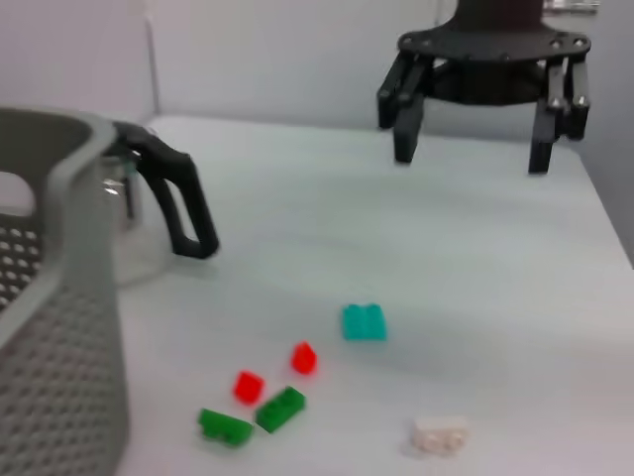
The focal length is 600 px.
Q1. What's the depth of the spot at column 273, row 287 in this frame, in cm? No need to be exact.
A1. 52

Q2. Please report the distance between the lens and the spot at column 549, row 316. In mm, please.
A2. 495

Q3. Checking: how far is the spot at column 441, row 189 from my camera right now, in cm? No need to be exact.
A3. 70

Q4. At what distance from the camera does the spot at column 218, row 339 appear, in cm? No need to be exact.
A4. 46

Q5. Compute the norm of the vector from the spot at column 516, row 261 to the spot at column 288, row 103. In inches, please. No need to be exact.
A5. 17

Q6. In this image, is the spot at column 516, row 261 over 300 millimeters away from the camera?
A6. Yes.

